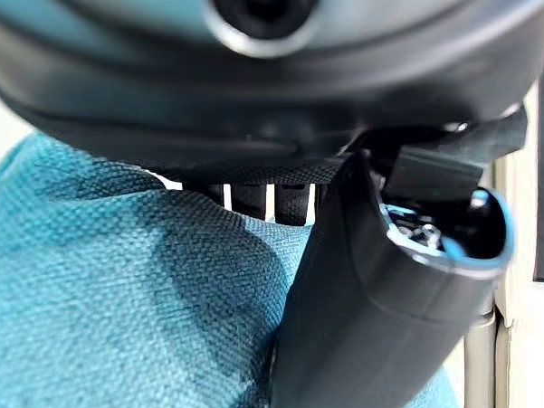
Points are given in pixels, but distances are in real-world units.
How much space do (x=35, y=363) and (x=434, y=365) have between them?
9.3 cm

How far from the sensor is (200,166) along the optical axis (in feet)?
0.242

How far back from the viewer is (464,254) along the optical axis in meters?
0.059

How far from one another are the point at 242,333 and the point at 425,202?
0.201ft

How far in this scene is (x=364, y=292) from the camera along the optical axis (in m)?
0.057

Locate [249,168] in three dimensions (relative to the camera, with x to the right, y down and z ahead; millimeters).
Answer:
(-6, -10, 76)

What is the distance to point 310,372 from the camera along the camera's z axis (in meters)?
0.072

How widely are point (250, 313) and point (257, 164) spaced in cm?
4.4

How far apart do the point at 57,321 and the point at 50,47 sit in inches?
2.36

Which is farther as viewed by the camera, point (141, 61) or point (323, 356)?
point (323, 356)

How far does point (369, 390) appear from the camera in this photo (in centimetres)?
6.8

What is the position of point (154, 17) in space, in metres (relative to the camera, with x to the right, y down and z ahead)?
(-0.017, -0.027, 0.041)

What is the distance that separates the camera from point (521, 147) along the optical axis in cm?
6.2

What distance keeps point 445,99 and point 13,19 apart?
0.231 feet

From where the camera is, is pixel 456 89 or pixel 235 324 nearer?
pixel 456 89

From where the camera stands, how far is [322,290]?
0.066 m

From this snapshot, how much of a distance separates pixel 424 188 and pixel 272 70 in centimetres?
4.2

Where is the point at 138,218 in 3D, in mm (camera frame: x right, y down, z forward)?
(-37, 4, 78)

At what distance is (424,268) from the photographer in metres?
0.050

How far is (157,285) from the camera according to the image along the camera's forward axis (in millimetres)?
76

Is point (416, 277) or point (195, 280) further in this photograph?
point (195, 280)
